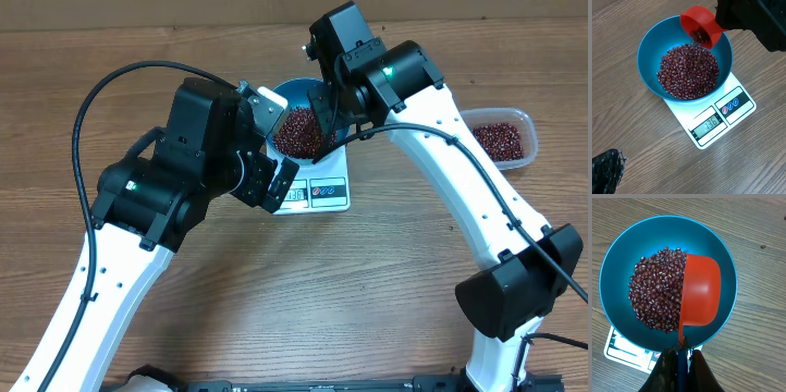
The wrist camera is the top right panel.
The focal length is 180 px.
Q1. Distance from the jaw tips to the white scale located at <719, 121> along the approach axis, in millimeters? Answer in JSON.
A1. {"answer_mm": 230}

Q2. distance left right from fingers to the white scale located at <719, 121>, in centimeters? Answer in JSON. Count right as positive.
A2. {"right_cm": 2.6}

